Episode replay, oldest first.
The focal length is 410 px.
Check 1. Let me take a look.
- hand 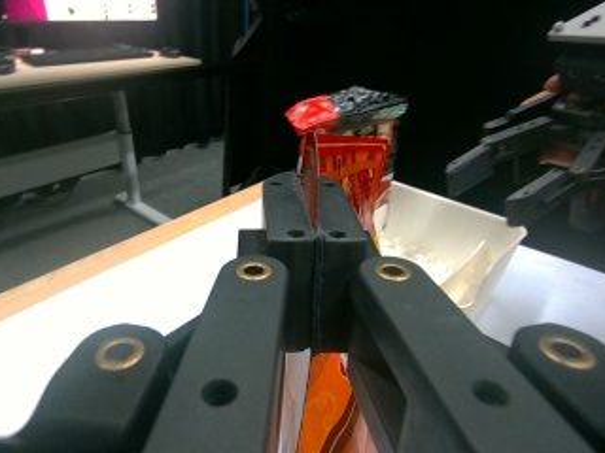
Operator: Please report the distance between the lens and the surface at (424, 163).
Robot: Approximately 1.27 m
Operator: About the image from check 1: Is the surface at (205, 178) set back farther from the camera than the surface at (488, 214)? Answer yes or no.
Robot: Yes
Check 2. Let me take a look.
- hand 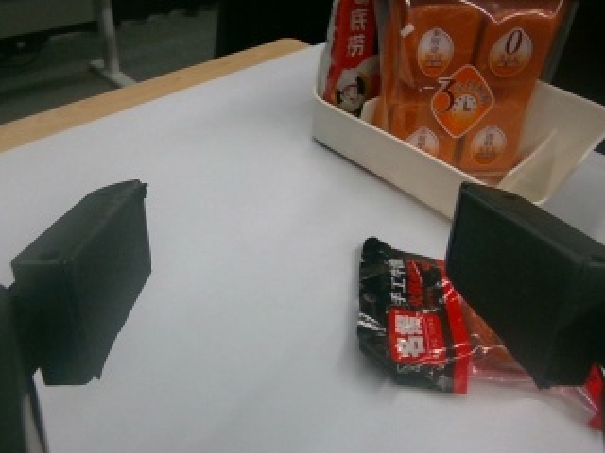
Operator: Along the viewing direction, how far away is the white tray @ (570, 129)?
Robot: Approximately 0.39 m
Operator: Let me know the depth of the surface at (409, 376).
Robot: Approximately 0.25 m
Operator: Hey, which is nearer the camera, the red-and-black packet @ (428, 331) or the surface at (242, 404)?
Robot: The surface at (242, 404)
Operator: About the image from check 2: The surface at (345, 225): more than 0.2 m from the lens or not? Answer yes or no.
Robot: Yes
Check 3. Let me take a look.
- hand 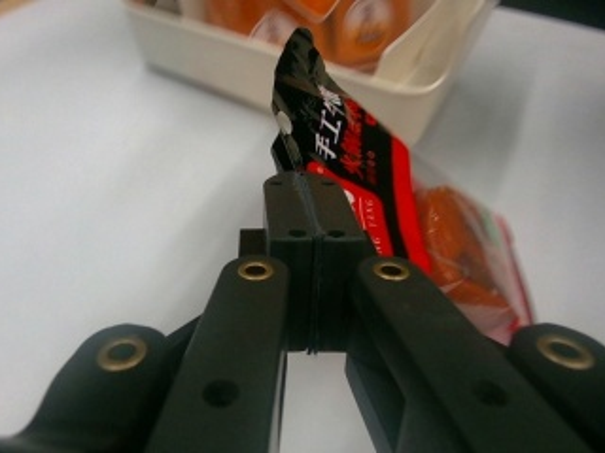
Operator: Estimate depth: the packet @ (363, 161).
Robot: Approximately 0.15 m
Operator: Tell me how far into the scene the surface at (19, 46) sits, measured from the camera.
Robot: Approximately 0.31 m
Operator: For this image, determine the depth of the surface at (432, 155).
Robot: Approximately 0.26 m
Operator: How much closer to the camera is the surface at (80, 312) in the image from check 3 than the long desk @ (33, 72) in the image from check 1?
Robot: 0.98 m
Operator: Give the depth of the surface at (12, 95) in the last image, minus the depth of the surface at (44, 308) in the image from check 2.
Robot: 0.21 m
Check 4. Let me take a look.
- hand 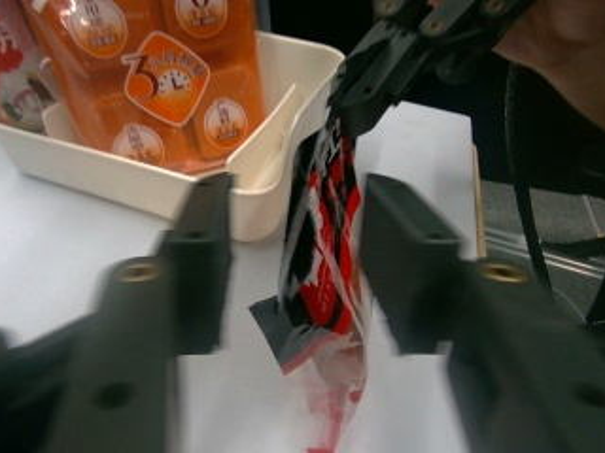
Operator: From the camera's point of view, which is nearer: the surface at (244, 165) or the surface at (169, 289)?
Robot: The surface at (169, 289)
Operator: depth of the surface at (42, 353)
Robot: Approximately 0.06 m
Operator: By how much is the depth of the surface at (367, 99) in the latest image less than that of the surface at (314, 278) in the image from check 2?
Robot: 0.15 m
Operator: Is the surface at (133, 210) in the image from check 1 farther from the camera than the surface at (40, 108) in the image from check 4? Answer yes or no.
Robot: Yes
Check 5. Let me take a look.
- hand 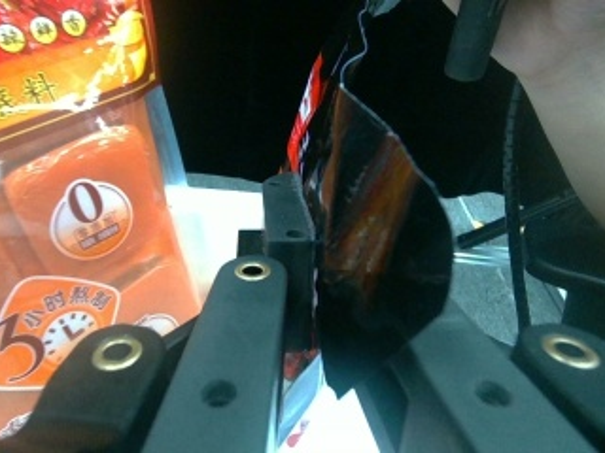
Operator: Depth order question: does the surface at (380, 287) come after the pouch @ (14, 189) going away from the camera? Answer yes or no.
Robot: No
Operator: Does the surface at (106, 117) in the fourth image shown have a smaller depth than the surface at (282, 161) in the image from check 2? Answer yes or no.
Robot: Yes
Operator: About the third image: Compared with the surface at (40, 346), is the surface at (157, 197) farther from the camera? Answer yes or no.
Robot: Yes
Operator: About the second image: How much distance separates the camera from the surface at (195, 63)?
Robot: Approximately 1.98 m
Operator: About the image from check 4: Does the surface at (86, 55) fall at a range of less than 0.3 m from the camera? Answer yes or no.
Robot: Yes
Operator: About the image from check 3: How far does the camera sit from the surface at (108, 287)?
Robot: Approximately 0.19 m
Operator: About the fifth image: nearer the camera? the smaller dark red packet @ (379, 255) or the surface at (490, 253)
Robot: The smaller dark red packet @ (379, 255)
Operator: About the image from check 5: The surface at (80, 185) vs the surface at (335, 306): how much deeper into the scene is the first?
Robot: Approximately 0.08 m
